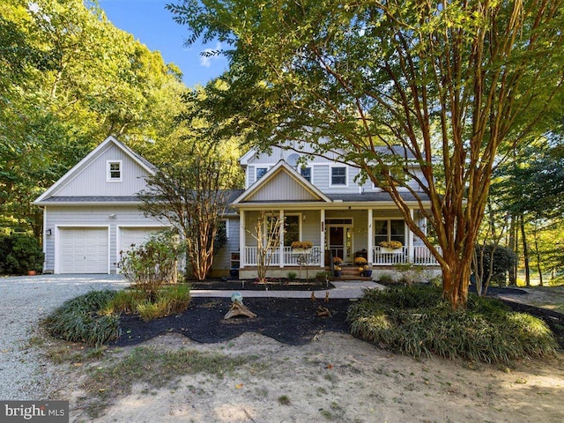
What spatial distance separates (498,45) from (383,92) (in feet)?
7.79

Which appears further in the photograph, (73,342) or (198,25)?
(198,25)

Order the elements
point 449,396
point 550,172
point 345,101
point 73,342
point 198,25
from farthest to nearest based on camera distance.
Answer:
point 550,172
point 345,101
point 198,25
point 73,342
point 449,396

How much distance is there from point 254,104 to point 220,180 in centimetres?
529

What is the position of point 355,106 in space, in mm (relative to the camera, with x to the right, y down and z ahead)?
(1751, -2506, 6641)

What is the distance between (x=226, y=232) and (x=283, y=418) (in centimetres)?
1163

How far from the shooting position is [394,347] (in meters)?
4.32

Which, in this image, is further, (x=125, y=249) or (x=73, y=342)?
(x=125, y=249)

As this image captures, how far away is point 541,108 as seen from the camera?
15.8 ft

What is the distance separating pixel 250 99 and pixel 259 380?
16.6 feet

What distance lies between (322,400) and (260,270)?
23.2 feet

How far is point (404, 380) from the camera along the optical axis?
3529 mm

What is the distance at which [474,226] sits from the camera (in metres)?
5.17

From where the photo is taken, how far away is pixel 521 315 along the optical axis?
197 inches

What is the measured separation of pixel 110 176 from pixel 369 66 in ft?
38.8

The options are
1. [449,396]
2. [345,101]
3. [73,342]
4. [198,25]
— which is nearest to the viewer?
[449,396]

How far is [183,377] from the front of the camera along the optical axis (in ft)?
11.3

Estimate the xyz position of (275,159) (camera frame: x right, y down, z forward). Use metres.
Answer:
(-0.34, -2.69, 14.31)

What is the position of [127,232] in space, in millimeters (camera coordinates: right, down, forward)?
(-6784, 908, 12242)

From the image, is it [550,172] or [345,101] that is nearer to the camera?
[345,101]

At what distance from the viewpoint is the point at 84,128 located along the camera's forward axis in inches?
631

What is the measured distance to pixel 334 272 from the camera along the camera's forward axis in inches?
436

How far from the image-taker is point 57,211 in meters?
12.1
